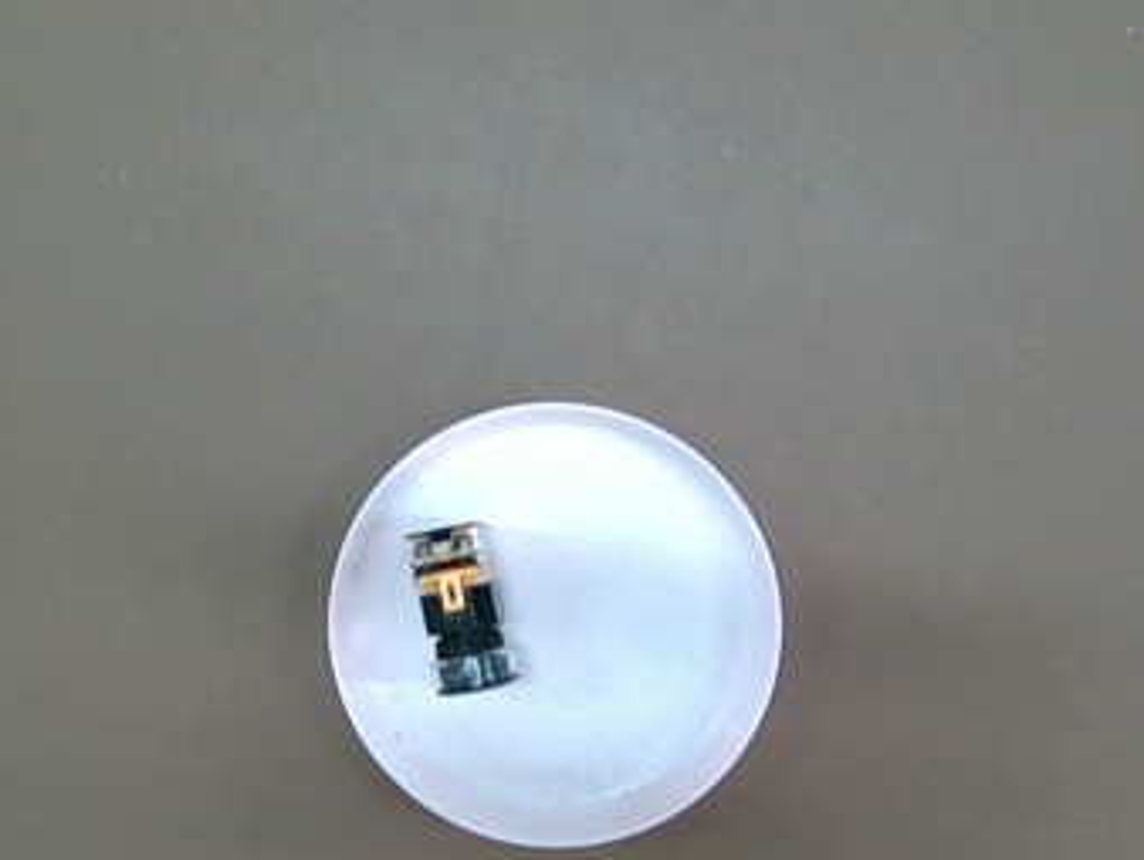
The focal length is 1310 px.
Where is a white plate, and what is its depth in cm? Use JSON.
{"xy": [627, 556], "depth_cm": 53.7}
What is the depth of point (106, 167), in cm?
52.0
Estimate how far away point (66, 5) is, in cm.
50.8
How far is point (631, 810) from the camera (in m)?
0.555
